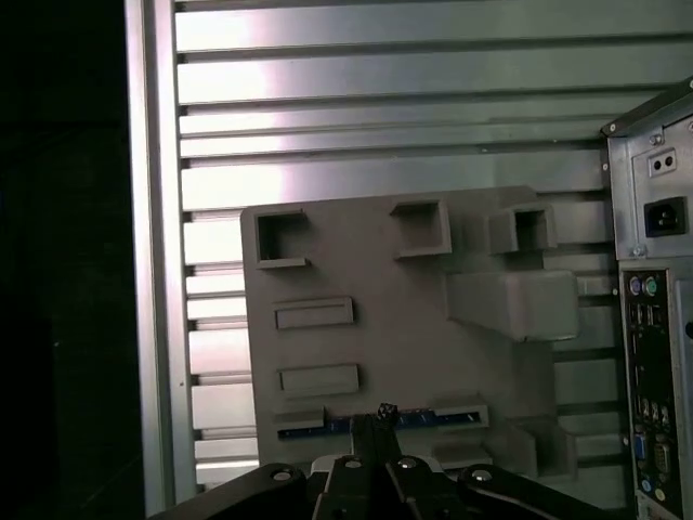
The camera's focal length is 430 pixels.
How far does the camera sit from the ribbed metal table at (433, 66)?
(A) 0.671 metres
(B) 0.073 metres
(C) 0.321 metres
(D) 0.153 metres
C
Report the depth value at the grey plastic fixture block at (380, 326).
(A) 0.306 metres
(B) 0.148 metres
A
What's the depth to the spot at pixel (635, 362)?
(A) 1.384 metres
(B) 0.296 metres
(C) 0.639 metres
B
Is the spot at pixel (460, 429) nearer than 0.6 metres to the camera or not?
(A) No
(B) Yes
B
